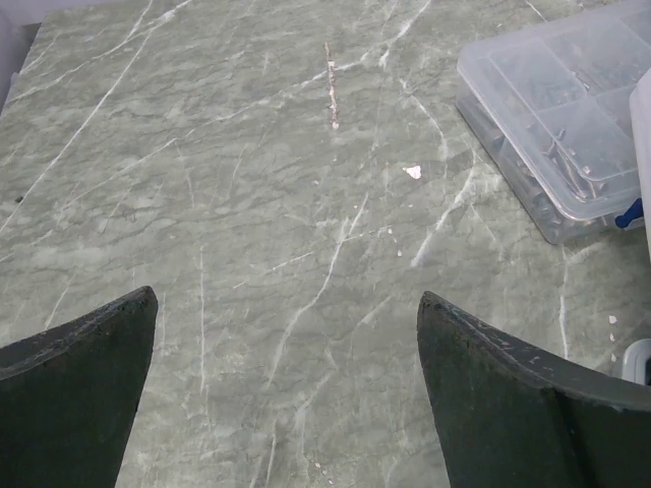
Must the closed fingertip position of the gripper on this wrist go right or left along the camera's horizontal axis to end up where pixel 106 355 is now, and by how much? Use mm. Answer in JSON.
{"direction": "left", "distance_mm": 42}

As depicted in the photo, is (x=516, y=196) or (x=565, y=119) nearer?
(x=565, y=119)

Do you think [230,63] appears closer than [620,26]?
No

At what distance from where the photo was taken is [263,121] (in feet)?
1.060

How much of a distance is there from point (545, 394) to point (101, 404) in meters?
0.098

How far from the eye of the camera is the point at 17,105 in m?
0.359

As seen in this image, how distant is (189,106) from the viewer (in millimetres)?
339

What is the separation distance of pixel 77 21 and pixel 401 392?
1.487 ft

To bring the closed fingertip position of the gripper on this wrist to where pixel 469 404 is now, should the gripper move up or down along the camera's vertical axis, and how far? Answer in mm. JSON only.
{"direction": "down", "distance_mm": 19}

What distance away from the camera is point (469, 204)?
0.270 metres

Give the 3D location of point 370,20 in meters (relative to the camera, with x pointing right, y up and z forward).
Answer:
(0.038, 0.190, 0.375)

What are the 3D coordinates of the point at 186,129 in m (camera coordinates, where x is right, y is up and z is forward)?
(-0.105, 0.086, 0.326)

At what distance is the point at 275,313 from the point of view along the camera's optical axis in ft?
0.796

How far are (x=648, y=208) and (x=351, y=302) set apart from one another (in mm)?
143

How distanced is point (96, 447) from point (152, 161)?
0.808ft

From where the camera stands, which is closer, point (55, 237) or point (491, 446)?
point (491, 446)

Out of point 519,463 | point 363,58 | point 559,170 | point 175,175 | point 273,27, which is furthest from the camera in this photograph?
point 273,27

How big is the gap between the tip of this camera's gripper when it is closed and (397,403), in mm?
100

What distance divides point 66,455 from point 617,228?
0.833 feet

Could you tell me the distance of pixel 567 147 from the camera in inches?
9.35

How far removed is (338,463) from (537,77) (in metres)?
0.239

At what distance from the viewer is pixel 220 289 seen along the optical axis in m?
0.253

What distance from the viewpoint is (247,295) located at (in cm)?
24.9

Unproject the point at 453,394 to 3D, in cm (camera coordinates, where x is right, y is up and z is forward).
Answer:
(3.2, -3.8, 11.3)

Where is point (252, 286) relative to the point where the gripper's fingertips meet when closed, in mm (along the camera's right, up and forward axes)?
(-29, -6, 104)

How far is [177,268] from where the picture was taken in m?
0.262

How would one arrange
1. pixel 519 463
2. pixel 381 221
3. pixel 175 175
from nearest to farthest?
1. pixel 519 463
2. pixel 381 221
3. pixel 175 175
